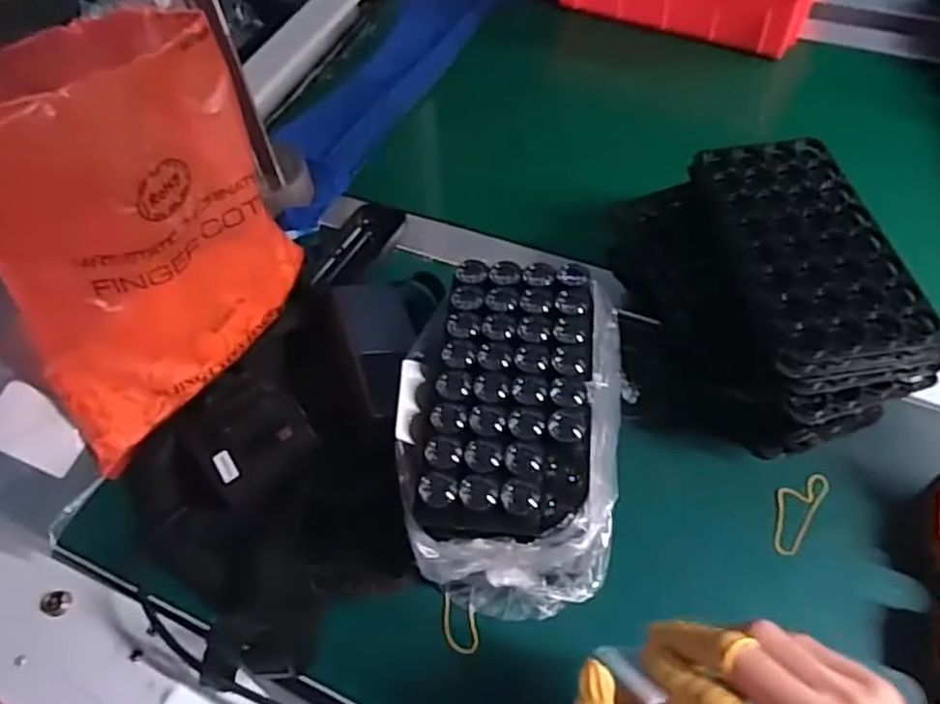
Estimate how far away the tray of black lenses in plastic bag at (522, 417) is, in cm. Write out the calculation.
Edges: (514, 263), (500, 620)
True size ≈ 24.4 cm
Size in the image = √((514 - 500)² + (620 - 263)²) = 357 px
Focal length ≈ 700 px
Depth = focal length × true size / size in the image = 700 × 24.4 / 357 = 47.8 cm
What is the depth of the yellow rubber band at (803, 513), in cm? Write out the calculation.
Edges: (819, 472), (778, 554)
True size ≈ 6.4 cm
Size in the image = √((819 - 778)² + (554 - 472)²) = 92 px
Depth = focal length × true size / size in the image = 700 × 6.4 / 92 = 48.7 cm
